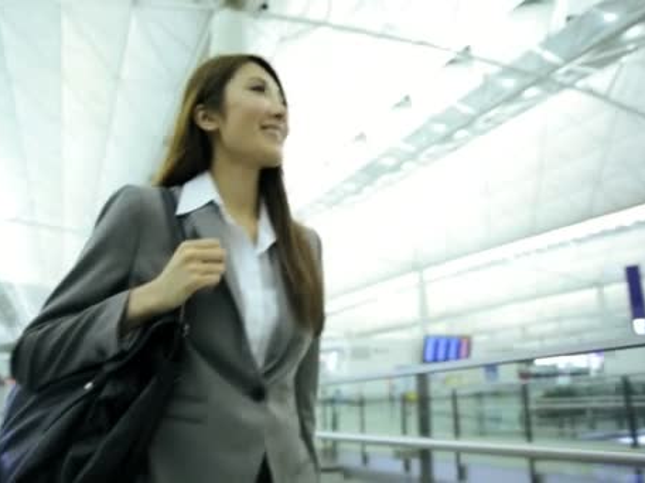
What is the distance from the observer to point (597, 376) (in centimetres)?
430

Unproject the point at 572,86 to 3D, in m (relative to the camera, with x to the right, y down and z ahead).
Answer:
(8.75, -5.43, 18.52)

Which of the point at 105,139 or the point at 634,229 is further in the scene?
the point at 634,229

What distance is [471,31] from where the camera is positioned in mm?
15608

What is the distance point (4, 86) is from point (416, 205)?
69.4 feet

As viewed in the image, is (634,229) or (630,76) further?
(634,229)

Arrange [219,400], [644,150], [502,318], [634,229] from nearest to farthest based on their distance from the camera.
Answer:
[219,400], [644,150], [634,229], [502,318]

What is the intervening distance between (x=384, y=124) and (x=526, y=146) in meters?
8.87

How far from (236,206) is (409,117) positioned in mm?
19645

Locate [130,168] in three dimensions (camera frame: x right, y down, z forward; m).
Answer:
(-9.33, -3.54, 25.10)

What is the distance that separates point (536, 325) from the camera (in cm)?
5053

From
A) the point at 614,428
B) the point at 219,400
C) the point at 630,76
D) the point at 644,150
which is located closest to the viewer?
the point at 219,400

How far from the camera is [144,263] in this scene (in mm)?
1225

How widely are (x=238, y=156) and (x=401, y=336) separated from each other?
55155 millimetres

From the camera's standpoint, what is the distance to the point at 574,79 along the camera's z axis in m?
18.9

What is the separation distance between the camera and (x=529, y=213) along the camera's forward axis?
30.6 metres

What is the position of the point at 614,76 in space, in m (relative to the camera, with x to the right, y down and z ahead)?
(11.24, -6.35, 20.38)

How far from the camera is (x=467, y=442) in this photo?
4.69 meters

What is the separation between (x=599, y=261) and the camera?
36647mm

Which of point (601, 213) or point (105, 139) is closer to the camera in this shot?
point (105, 139)

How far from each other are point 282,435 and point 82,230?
35.5 m

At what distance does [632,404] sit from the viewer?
3.97 metres

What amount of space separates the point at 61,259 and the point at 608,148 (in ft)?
122
